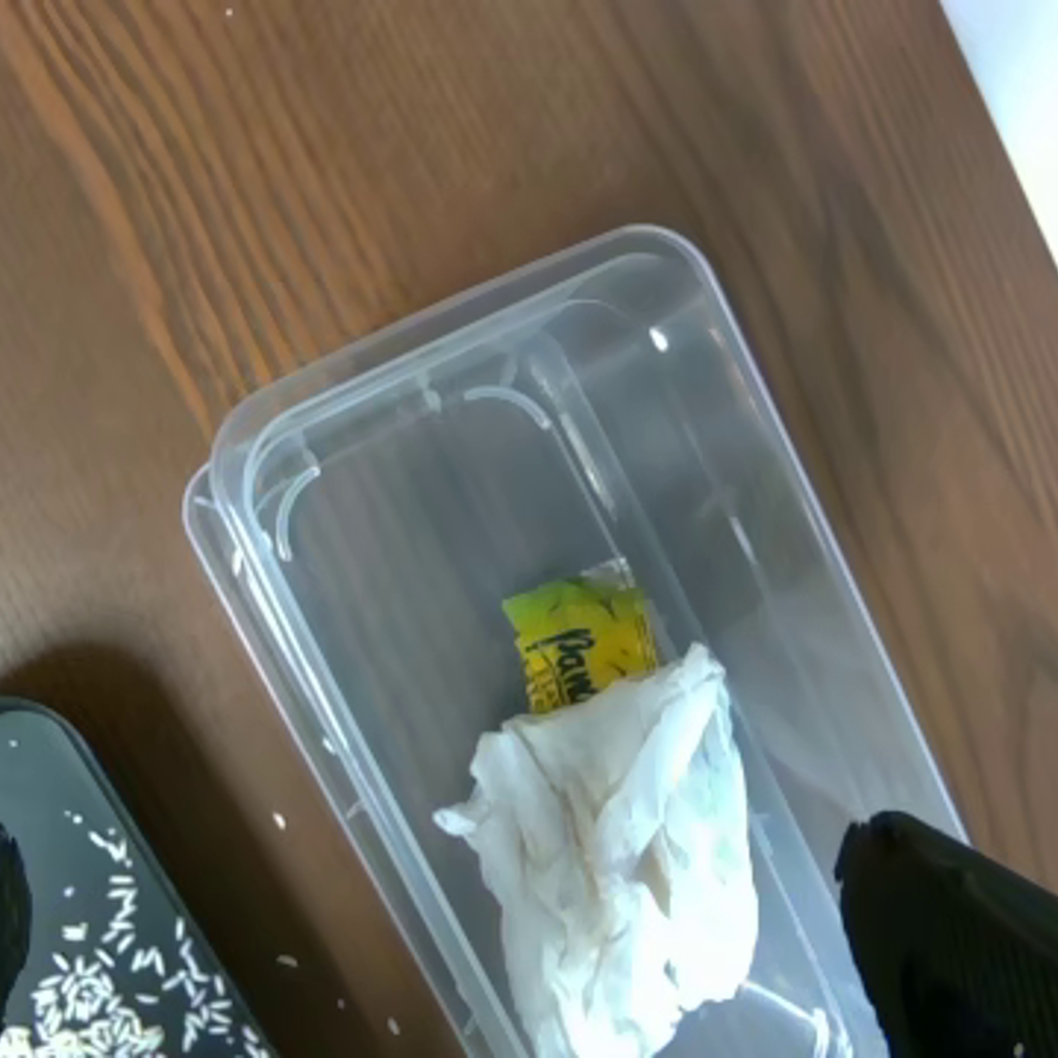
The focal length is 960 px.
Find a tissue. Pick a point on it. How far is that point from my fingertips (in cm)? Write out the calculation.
Where the fingertips would meet: pixel (414, 869), depth ≈ 9.5 cm
Tissue: pixel (601, 821), depth ≈ 29.7 cm
Forward = object depth - fingertip depth = 29.7 - 9.5 = 20.2 cm
Right of the fingertips ≈ 5.6 cm
Down from the fingertips ≈ 5.7 cm
Straight-line distance = sqrt(forward^2 + right^2 + down^2) = sqrt(20.2^2 + 5.6^2 + 5.7^2) = 21.7 cm
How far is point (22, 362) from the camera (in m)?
0.294
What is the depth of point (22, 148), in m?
0.297
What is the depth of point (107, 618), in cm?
29.8
